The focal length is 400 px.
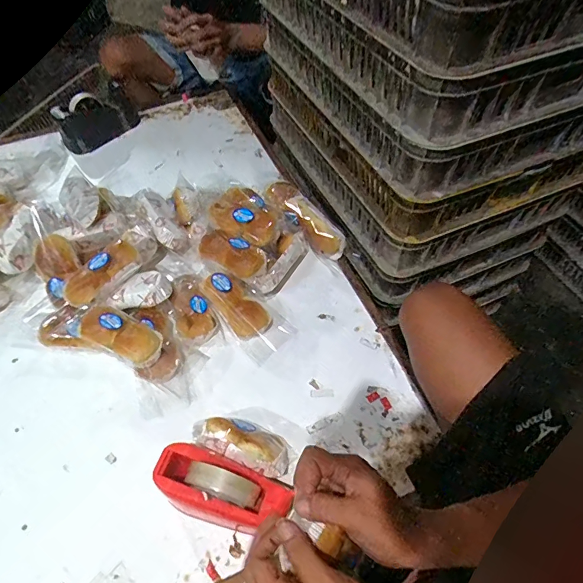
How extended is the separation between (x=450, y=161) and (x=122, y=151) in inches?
36.42

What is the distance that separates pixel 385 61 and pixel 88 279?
570mm

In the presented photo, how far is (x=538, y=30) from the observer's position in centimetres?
50.1

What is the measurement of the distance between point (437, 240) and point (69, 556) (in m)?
0.696

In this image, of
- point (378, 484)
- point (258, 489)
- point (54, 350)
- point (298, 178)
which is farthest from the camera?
point (298, 178)

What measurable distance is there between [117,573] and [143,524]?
0.061m

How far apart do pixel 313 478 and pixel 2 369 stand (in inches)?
24.33

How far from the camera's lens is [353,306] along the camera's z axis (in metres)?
0.753

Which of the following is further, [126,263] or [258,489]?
[126,263]

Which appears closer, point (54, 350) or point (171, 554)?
point (171, 554)

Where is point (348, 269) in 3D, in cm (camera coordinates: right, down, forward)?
(11.2, -4.2, 79.3)

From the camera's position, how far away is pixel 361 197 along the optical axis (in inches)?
27.80

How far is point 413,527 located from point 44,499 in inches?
20.80

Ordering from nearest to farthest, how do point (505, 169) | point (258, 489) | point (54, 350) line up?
1. point (258, 489)
2. point (505, 169)
3. point (54, 350)

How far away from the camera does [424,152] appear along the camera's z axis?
1.685ft

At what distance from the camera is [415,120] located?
0.502m

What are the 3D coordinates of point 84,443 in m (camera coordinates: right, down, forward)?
(-0.322, 0.237, 0.630)

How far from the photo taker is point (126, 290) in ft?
2.355

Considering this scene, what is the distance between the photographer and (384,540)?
1.105 feet

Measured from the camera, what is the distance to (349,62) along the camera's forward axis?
1.959 ft

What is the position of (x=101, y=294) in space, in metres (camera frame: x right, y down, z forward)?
(-0.319, 0.005, 0.681)

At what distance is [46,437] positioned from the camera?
0.636 meters

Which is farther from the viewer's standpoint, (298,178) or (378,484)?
(298,178)
